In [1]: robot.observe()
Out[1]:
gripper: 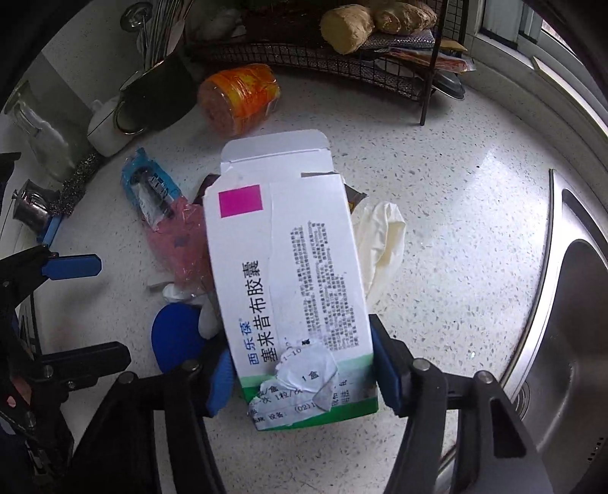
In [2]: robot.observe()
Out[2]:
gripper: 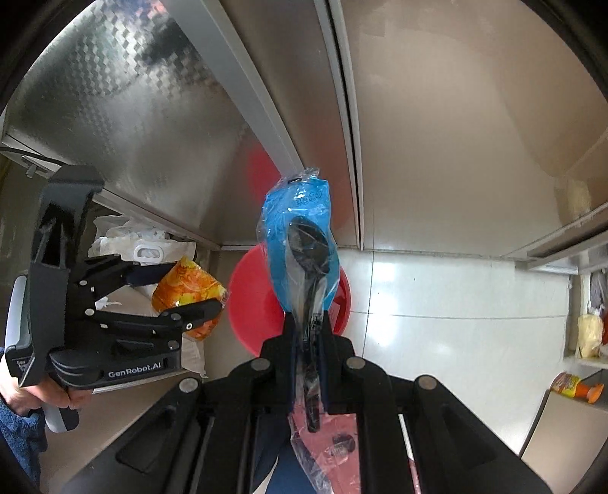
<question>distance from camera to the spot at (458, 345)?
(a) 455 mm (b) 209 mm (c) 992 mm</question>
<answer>(a)</answer>
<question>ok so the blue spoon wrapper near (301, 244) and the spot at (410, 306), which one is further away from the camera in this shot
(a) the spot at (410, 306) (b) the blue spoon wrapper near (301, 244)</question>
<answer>(a)</answer>
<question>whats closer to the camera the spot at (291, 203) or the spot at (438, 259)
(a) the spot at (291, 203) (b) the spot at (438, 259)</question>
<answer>(a)</answer>
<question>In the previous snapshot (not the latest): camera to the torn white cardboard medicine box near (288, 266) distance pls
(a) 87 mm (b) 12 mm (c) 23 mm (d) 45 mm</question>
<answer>(a)</answer>
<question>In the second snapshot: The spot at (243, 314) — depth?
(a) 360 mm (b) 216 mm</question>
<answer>(a)</answer>
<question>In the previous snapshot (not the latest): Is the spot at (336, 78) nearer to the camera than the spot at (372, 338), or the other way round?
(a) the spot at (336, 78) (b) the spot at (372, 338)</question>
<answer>(b)</answer>
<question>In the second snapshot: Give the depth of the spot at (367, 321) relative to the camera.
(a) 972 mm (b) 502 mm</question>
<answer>(b)</answer>
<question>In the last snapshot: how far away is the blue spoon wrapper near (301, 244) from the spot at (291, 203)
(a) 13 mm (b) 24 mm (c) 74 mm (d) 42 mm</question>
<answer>(b)</answer>
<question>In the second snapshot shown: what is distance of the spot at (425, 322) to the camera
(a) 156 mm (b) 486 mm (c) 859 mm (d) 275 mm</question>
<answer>(b)</answer>
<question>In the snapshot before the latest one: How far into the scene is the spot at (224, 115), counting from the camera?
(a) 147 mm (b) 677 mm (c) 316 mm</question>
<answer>(a)</answer>
